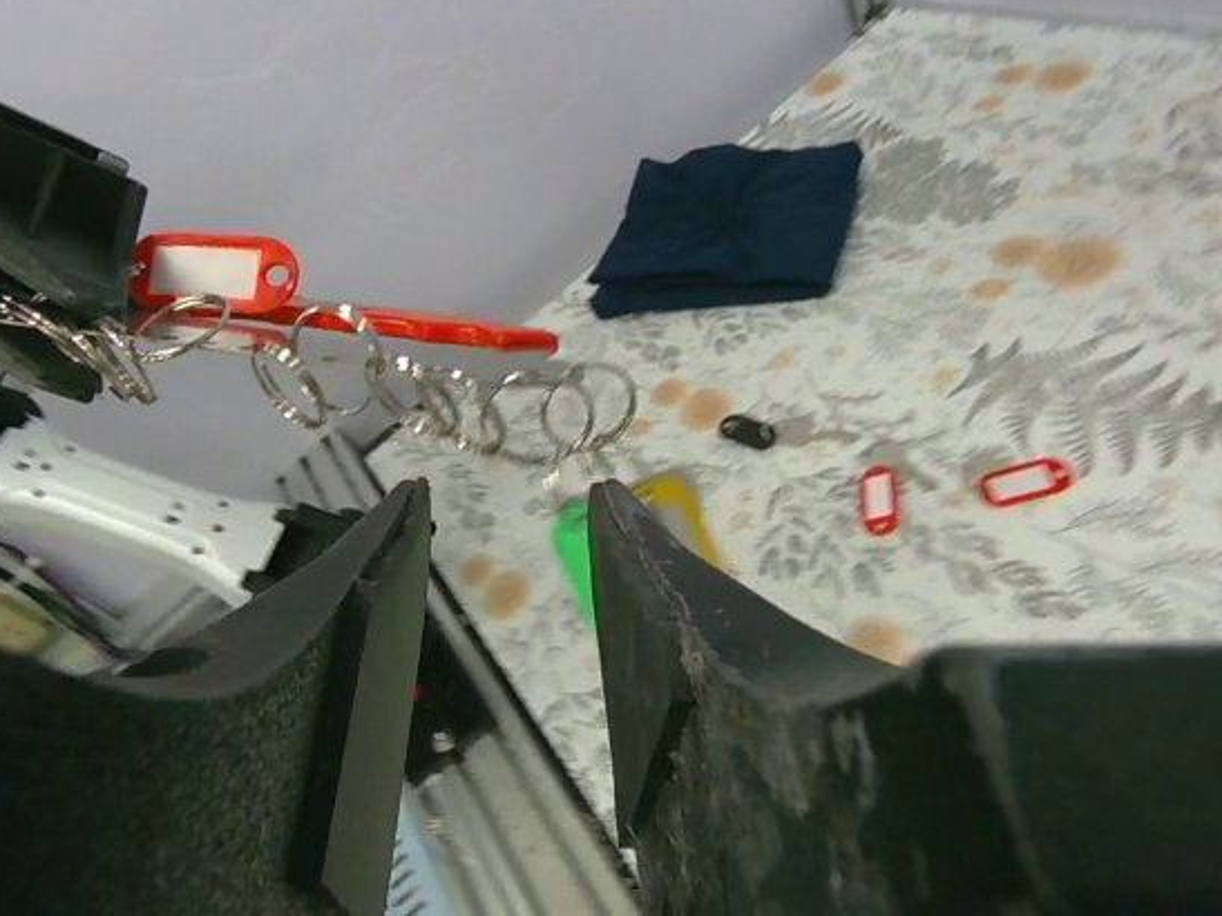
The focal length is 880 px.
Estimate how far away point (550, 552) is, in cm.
63.9
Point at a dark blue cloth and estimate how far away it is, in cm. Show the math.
Location: (733, 224)
Opposite edges: (615, 236), (851, 214)
Size in the image = √((851 − 615)² + (236 − 214)²) = 237 px
Actual size ≈ 20.5 cm
Depth = focal length × actual size ÷ size in the image = 880 × 20.5 ÷ 237 = 76.1 cm
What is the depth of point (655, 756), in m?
0.08
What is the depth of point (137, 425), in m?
0.80
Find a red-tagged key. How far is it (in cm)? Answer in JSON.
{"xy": [1030, 481], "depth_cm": 49.0}
